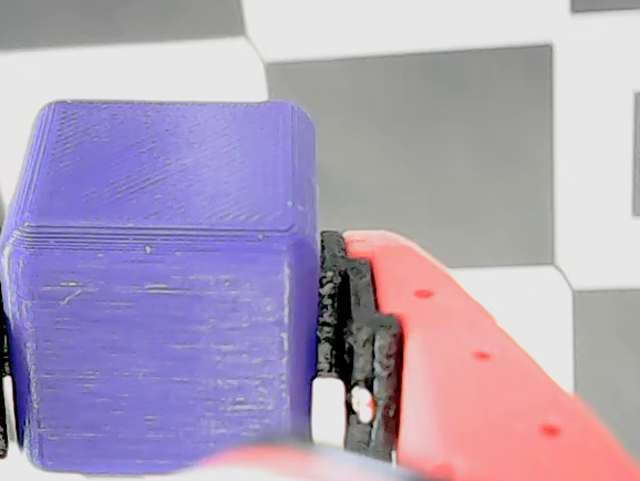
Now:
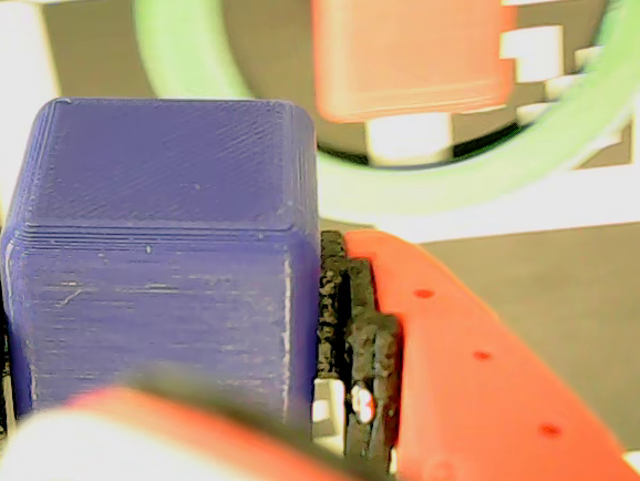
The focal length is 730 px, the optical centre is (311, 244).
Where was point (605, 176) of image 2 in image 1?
out of view
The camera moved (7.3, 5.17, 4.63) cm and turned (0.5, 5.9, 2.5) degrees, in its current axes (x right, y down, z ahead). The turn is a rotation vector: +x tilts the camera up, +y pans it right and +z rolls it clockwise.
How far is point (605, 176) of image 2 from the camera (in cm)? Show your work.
Match in image 1: out of view, so can't triangulate
Depth by eye ~ 17.9 cm
